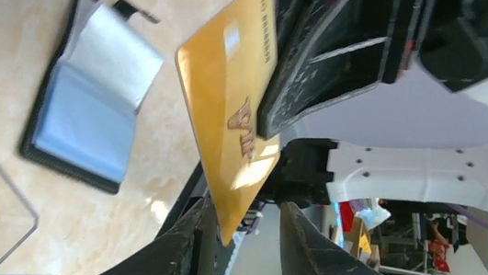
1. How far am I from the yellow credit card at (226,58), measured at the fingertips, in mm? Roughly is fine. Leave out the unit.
57
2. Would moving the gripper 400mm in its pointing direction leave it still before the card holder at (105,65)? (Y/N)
N
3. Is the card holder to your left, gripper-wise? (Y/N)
Y
